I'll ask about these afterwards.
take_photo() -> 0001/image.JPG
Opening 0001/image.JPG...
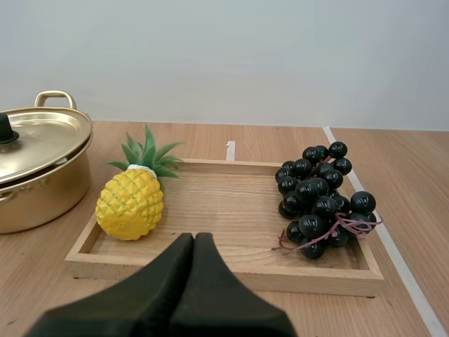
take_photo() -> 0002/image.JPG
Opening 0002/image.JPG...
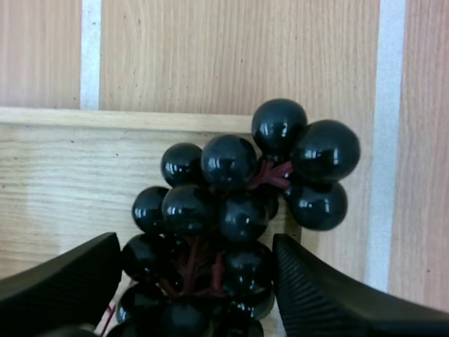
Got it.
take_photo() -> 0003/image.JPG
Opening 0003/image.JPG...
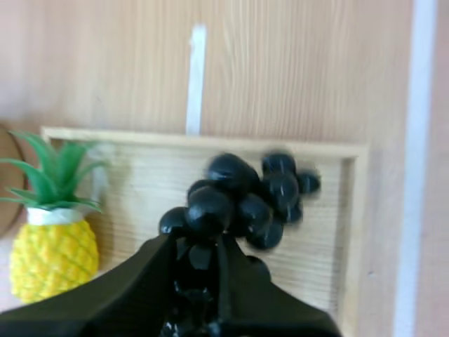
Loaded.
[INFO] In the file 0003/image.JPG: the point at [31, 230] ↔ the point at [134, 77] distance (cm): 14.6
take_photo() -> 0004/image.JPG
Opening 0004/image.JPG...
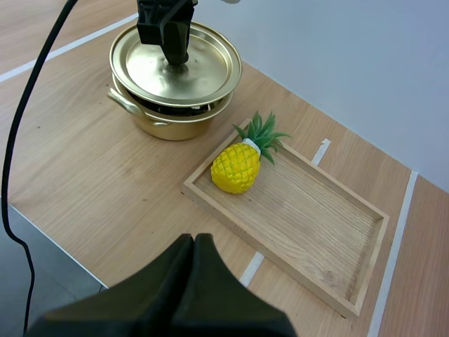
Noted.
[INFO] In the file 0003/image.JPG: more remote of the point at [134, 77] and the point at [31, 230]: point at [134, 77]
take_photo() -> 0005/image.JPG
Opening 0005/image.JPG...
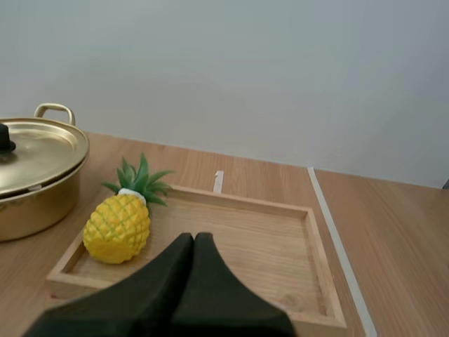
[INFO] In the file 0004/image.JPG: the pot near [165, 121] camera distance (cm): 34.4
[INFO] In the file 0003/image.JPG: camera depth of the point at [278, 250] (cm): 20.1
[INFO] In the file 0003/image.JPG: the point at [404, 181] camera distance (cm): 18.7
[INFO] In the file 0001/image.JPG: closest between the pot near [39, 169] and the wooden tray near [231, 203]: pot
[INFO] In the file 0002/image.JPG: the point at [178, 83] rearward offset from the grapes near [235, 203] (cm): 5.5
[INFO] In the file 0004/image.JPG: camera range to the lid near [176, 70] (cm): 35.2
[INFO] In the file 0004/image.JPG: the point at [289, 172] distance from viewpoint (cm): 41.6
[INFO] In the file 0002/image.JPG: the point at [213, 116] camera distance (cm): 12.7
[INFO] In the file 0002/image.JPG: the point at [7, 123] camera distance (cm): 15.6
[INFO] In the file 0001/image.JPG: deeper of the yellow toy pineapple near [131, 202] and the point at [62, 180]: point at [62, 180]
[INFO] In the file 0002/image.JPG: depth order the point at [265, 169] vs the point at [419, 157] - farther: point at [419, 157]
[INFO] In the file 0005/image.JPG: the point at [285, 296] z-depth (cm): 26.6
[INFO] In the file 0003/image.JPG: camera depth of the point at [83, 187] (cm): 24.3
